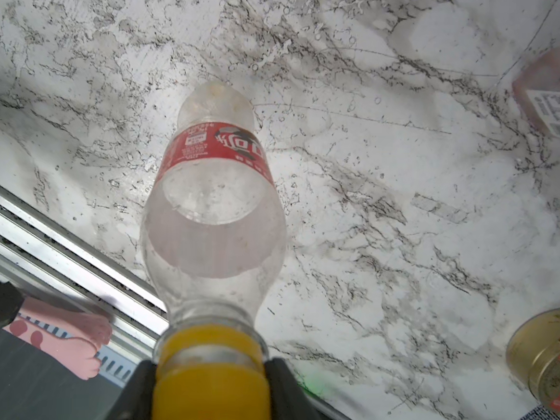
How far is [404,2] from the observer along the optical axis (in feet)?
0.908

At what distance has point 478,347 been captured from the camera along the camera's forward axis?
42.0 centimetres

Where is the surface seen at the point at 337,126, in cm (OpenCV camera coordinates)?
(4.7, -7.0, 30.2)

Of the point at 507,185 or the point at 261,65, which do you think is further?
the point at 507,185

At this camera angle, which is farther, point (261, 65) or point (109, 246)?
point (109, 246)

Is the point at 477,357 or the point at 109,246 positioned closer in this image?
the point at 109,246

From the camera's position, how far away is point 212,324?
0.258 feet

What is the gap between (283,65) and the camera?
0.901 ft

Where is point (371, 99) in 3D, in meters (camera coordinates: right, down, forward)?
(0.075, -0.090, 0.299)

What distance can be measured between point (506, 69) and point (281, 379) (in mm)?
328

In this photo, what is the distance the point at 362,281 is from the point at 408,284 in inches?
1.86

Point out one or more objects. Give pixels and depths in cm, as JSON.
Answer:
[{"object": "orange-yellow cap", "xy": [211, 407], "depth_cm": 6.9}]

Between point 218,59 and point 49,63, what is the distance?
144 millimetres

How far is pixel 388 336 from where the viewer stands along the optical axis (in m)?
0.395

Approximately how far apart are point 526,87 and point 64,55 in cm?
38.2

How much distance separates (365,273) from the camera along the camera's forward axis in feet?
1.185

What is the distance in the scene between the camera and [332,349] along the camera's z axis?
0.390 m

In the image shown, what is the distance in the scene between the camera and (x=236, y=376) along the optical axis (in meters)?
0.074
